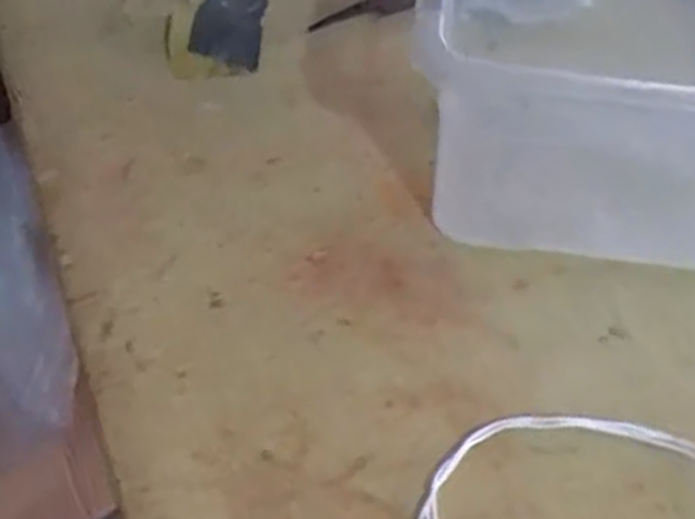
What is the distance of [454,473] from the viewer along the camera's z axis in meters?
0.41

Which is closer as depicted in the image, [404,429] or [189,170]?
[404,429]

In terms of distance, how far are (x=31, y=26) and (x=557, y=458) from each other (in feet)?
1.35

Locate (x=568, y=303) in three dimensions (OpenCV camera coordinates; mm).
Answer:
(107, 21, 481)

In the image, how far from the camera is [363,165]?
0.53 meters

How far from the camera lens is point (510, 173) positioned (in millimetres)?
481

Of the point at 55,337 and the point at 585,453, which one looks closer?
the point at 585,453

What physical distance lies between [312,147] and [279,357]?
0.14 m

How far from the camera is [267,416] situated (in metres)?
0.43

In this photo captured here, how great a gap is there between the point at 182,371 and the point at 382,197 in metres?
0.14

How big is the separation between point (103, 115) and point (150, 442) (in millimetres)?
207

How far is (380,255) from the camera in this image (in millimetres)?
486

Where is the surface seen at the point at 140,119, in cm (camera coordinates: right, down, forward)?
(-11.5, -7.8, 54.3)

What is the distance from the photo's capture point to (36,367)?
2.458ft

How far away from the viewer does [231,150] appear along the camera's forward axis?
535 mm

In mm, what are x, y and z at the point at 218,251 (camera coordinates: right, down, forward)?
(-64, -4, 490)

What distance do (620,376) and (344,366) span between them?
0.409 feet

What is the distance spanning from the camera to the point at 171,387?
436mm

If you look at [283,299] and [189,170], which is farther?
[189,170]

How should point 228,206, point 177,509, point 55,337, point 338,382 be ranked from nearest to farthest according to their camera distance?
point 177,509
point 338,382
point 228,206
point 55,337

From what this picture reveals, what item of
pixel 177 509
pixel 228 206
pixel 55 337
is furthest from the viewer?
pixel 55 337

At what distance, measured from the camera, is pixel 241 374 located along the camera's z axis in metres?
0.45

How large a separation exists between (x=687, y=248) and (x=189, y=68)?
0.30 metres
